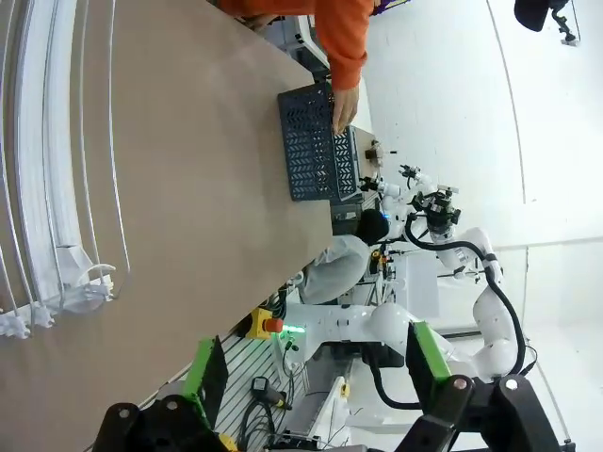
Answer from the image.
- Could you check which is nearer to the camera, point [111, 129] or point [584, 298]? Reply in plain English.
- Point [111, 129] is nearer.
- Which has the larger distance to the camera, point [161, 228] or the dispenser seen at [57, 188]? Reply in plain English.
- Farther: point [161, 228]
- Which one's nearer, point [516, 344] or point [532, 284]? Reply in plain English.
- I'd say point [516, 344].
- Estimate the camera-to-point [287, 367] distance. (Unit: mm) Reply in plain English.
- It's 1048 mm away.
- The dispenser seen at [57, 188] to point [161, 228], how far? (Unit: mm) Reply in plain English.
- About 166 mm, straight-line.
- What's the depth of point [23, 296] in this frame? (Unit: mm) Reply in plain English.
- 228 mm.
